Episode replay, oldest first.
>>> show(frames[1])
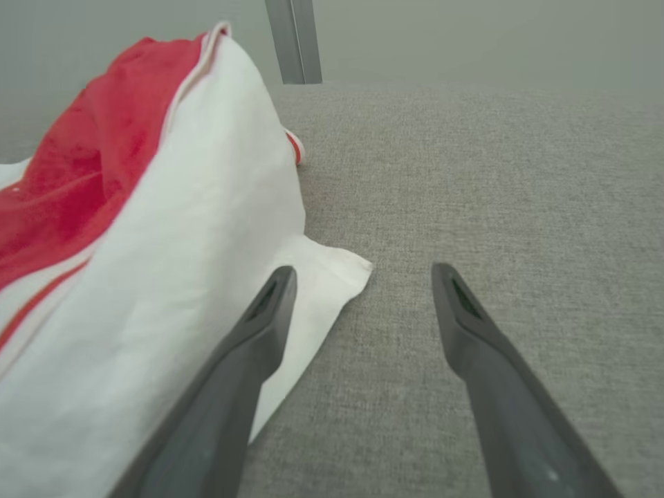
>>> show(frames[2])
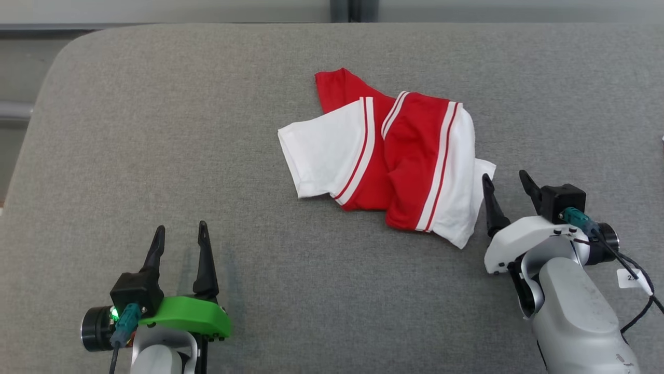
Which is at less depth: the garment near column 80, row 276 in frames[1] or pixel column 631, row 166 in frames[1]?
garment near column 80, row 276 in frames[1]

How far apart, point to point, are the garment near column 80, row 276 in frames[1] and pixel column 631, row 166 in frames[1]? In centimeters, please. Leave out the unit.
24.0

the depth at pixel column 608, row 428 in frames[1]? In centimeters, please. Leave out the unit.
9.3

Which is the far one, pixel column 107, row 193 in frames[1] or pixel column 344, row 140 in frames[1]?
pixel column 344, row 140 in frames[1]

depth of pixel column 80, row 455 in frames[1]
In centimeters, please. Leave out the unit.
7.7

